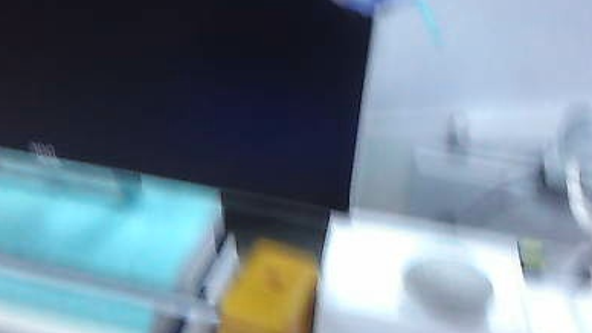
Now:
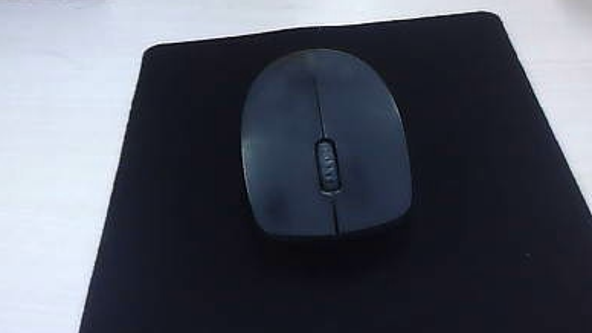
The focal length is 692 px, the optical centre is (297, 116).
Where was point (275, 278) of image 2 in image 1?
out of view
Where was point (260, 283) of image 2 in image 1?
out of view
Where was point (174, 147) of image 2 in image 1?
out of view
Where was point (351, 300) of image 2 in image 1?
out of view
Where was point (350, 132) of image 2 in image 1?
out of view
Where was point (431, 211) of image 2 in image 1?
out of view
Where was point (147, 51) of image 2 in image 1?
out of view
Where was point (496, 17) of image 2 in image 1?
out of view
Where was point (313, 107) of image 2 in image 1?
out of view
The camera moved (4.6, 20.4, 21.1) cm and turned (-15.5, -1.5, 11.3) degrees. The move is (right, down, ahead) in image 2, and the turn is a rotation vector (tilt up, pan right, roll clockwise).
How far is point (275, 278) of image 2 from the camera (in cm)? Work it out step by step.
Same point in image 1: out of view, so can't triangulate
Estimated depth ≈ 24.2 cm
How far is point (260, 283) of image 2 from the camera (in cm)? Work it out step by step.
Same point in image 1: out of view, so can't triangulate
Estimated depth ≈ 24.1 cm
